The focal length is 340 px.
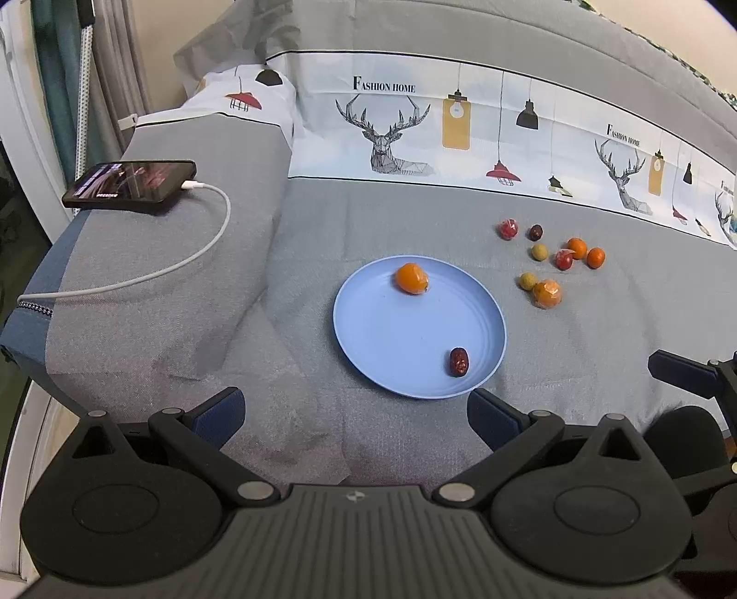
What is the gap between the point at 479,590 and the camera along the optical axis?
34 mm

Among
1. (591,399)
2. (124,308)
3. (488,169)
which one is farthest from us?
(488,169)

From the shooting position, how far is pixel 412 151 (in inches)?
25.40

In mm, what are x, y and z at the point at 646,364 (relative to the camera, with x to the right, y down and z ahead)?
(419, 83, 365)

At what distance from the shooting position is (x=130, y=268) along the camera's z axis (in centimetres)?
23.6

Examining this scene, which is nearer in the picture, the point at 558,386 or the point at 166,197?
the point at 166,197

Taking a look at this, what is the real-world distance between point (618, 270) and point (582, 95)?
43.1 cm

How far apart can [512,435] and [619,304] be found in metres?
0.504

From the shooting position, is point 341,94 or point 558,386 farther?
point 341,94

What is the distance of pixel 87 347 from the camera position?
0.188 meters

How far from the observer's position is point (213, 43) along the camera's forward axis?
0.546m

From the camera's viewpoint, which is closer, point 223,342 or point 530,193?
point 223,342

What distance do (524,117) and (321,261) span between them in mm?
564

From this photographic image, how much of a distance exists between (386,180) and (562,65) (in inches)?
20.14

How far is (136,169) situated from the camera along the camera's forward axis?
0.294 m

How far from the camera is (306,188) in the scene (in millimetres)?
563

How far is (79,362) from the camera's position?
180 mm

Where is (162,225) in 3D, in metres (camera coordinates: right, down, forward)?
(-0.181, -0.075, 0.271)

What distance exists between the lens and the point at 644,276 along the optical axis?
48.1cm

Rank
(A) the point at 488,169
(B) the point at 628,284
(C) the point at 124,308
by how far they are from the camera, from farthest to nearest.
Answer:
(A) the point at 488,169 → (B) the point at 628,284 → (C) the point at 124,308

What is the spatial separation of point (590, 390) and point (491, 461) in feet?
1.252

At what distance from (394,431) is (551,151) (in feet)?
2.305

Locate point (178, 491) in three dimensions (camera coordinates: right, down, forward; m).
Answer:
(-0.036, 0.036, 0.053)
